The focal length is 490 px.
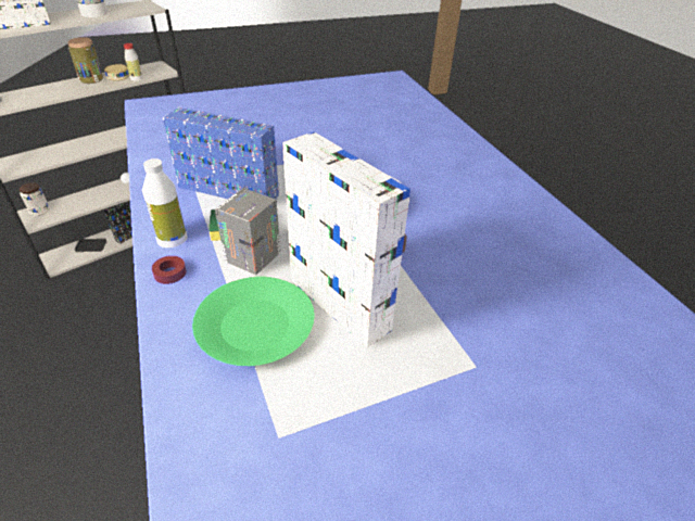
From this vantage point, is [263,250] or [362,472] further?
[263,250]

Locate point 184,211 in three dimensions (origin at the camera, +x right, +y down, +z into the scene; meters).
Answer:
(-0.351, -0.106, 1.055)

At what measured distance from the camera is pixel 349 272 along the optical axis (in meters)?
0.728

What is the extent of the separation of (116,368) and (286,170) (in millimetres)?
1345

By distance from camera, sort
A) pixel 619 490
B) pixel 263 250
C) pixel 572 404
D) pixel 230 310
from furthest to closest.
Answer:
pixel 263 250 → pixel 230 310 → pixel 572 404 → pixel 619 490

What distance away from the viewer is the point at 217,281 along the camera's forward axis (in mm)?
893

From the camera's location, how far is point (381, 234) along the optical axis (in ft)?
2.108

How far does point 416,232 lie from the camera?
3.348 ft

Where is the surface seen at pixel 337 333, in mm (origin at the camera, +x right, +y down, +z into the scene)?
(-17, 120, 807)

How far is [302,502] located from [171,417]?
22.2 cm

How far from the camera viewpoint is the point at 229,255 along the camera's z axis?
2.989ft

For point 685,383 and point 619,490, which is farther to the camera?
point 685,383

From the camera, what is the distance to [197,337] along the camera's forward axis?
2.513 feet

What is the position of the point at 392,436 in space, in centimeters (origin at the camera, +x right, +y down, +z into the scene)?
(6.2, 24.2, 67.2)

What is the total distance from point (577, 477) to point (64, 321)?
188.6 cm

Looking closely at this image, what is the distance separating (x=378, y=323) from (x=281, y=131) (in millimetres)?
770

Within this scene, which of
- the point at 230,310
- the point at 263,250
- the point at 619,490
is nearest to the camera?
the point at 619,490

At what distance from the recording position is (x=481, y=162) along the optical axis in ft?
4.107

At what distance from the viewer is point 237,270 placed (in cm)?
91.5

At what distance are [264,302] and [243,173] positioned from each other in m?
0.319

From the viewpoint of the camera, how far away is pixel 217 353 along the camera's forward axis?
29.46 inches

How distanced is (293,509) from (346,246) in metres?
0.345
